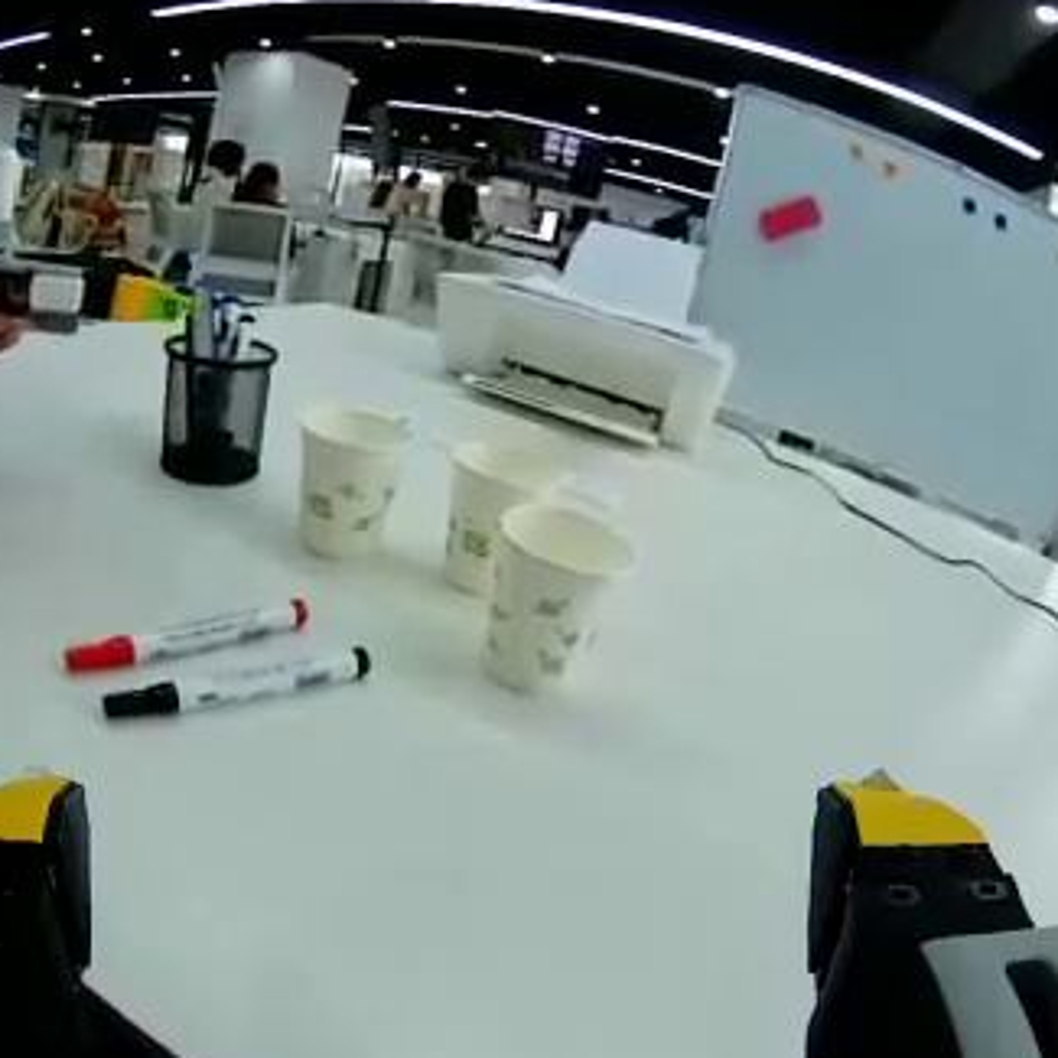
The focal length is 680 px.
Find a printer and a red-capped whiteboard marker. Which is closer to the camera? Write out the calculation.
Printer: at (535, 346), depth ≈ 95.4 cm
Red-capped whiteboard marker: at (190, 639), depth ≈ 31.9 cm
Compare the depths: 31.9 < 95.4
Answer: red-capped whiteboard marker
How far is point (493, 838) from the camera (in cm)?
25.3
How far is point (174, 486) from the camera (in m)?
0.481
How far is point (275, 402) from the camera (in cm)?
72.0
